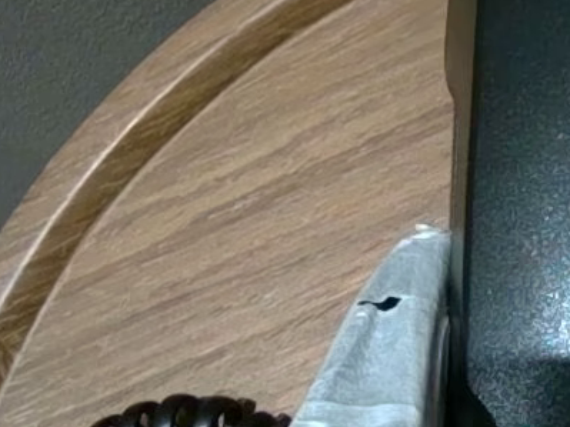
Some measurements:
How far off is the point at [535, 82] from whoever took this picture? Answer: 10.0 cm
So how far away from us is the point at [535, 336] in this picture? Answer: 9.2 cm
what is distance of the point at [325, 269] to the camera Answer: 22.7 cm
